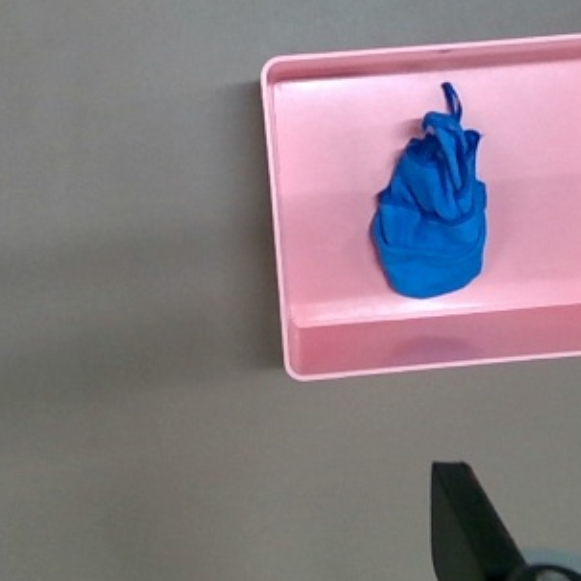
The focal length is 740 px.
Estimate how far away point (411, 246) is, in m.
0.622
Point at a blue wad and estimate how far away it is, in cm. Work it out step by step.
Location: (430, 225)
Endpoints: (428, 114), (428, 296)
Size in pixels = 296 − 114 = 182 px
Real size ≈ 15.5 cm
Distance from the camera = focal length × real size / size in pixels = 740 × 15.5 / 182 = 63.0 cm
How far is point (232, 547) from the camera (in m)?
0.681
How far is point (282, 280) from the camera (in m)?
0.570
